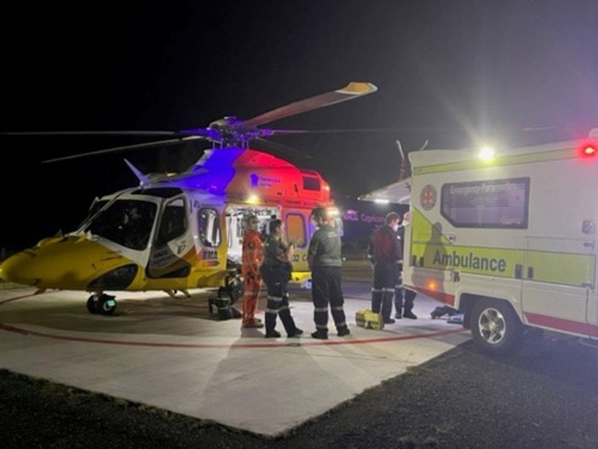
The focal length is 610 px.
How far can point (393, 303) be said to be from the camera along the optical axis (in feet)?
36.8

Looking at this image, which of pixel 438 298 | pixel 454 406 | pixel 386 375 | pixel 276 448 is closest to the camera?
pixel 276 448

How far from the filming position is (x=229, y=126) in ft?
37.6

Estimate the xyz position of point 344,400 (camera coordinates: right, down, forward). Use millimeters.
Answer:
(403, 1546, 5328)

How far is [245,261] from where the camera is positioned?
8.98 m

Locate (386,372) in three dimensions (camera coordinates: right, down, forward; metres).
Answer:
(0.92, 1.55, 6.31)

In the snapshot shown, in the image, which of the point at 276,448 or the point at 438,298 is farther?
the point at 438,298

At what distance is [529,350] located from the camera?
7594 millimetres

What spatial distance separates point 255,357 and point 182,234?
3.81 m

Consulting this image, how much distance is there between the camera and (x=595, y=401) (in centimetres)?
543

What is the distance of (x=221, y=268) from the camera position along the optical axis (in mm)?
10758

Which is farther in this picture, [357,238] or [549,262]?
[357,238]

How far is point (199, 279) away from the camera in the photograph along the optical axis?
410 inches

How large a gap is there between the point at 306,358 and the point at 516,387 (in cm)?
228

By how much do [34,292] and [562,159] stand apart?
11.1 m

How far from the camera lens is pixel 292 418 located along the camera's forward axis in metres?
4.84

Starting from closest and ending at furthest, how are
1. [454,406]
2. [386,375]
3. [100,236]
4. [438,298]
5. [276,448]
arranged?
[276,448] < [454,406] < [386,375] < [438,298] < [100,236]

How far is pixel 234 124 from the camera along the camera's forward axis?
448 inches

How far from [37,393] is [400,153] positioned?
798 centimetres

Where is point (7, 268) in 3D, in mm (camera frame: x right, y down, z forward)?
(-4393, 670, 9141)

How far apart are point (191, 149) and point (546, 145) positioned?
33.2m

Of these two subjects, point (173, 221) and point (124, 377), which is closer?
point (124, 377)

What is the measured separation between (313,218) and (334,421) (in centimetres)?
394
